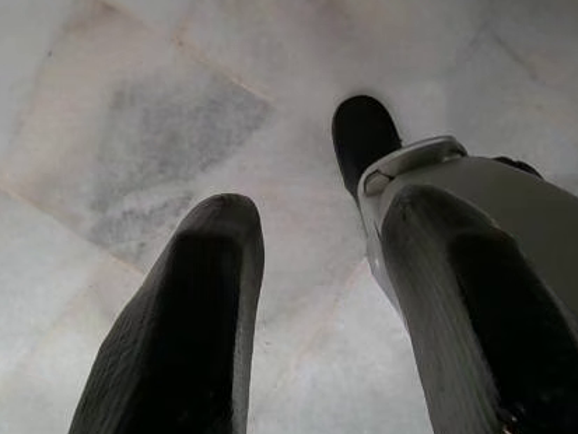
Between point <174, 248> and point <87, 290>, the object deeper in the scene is point <87, 290>.
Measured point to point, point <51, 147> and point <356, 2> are 0.390 meters apart.
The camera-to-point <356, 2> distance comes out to 0.608 meters.
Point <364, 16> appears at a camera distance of 0.610 meters.
